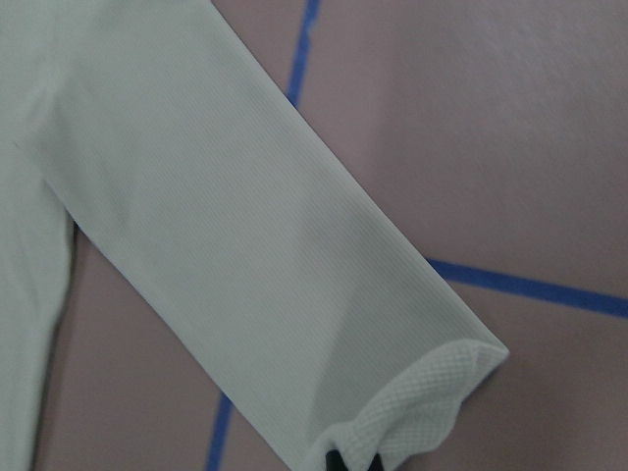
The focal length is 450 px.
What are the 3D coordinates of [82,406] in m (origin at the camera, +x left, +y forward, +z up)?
(0.175, 0.342, -0.130)

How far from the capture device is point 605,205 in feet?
0.778

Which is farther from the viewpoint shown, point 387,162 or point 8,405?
point 8,405

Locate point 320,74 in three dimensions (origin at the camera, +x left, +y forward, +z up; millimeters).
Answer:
(-3, 294, 104)

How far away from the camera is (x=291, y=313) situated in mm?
283

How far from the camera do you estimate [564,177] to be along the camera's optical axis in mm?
244

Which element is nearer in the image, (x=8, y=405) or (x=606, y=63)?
(x=606, y=63)

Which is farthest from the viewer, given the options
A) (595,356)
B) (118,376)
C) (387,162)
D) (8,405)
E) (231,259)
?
(8,405)

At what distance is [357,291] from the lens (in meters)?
0.270

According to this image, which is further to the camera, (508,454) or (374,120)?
(374,120)

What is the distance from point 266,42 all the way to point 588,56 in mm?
195

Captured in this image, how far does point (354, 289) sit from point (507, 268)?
0.086 meters

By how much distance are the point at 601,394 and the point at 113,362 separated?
12.37 inches

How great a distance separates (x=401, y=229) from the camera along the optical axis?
0.268 meters

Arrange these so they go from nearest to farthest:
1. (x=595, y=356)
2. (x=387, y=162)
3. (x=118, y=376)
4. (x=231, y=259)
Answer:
(x=595, y=356), (x=387, y=162), (x=231, y=259), (x=118, y=376)

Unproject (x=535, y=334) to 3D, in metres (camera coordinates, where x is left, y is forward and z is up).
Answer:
(-0.117, 0.241, -0.053)

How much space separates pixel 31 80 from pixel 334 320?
1.052 feet

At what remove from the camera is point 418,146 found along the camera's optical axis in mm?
271

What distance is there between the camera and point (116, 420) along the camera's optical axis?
331 millimetres

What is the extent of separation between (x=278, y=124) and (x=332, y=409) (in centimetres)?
18.3

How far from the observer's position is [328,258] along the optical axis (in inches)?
10.98

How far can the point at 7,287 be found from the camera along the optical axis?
1.195ft

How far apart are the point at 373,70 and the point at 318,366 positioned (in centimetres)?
18.5
